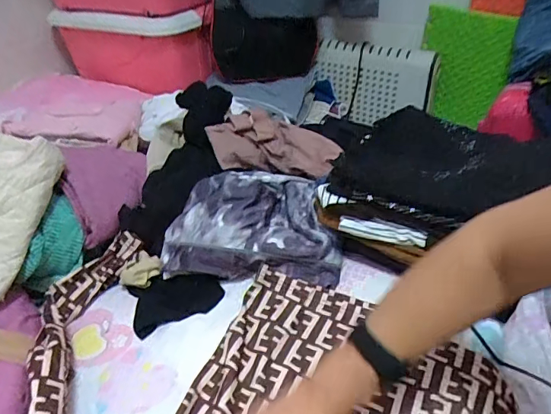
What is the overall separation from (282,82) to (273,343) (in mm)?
931

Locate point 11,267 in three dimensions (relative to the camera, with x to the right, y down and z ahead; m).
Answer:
(-0.360, 0.083, 0.588)

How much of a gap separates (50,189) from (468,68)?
1119 millimetres

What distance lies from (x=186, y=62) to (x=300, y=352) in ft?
3.239

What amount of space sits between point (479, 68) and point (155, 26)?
0.994 metres

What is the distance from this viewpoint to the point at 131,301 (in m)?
0.674

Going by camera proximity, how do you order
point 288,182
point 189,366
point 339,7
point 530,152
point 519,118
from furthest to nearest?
point 339,7
point 519,118
point 288,182
point 530,152
point 189,366

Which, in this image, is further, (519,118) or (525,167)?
(519,118)

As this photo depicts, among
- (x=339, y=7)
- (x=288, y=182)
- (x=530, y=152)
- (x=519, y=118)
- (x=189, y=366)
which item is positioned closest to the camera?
(x=189, y=366)

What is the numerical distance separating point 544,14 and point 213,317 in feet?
3.542

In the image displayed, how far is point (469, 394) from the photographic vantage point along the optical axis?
0.508 meters

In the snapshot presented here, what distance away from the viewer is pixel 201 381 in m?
0.550

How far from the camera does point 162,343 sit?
61.4cm

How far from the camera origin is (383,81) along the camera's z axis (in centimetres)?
134.1

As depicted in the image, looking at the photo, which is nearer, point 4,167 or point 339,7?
point 4,167

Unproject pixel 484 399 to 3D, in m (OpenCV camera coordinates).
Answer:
(0.249, 0.229, 0.514)

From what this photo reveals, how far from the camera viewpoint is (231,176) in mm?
741

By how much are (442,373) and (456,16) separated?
3.305ft

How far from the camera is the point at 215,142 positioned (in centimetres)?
82.0

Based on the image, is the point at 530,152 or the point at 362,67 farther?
the point at 362,67

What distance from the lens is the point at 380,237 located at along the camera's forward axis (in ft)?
2.078

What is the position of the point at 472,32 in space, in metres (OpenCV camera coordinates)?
(0.529, -0.470, 1.161)

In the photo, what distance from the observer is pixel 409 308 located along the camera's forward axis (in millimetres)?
395
